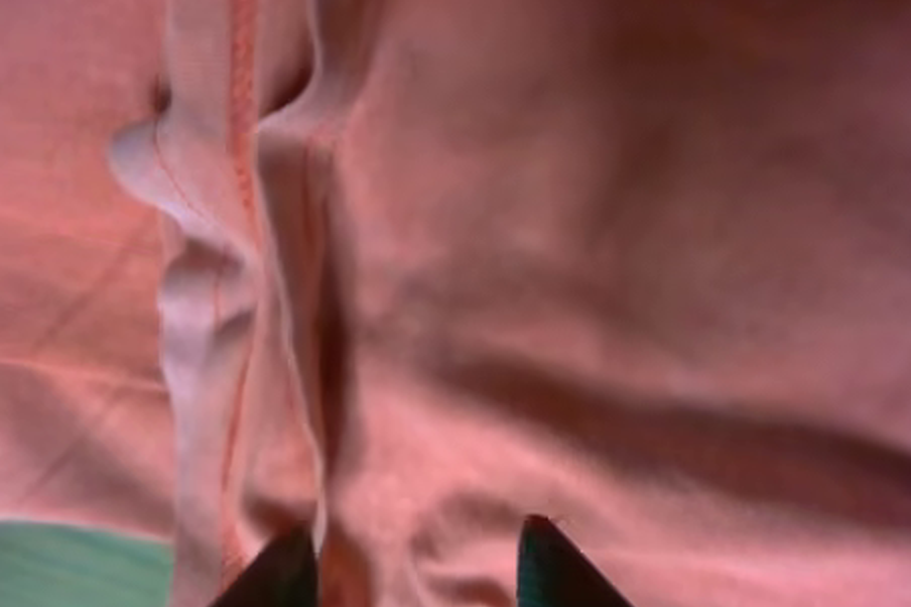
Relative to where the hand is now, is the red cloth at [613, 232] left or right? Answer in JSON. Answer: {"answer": "right"}
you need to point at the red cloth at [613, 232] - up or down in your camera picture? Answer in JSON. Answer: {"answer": "up"}
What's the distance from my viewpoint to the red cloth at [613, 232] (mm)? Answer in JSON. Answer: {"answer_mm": 126}
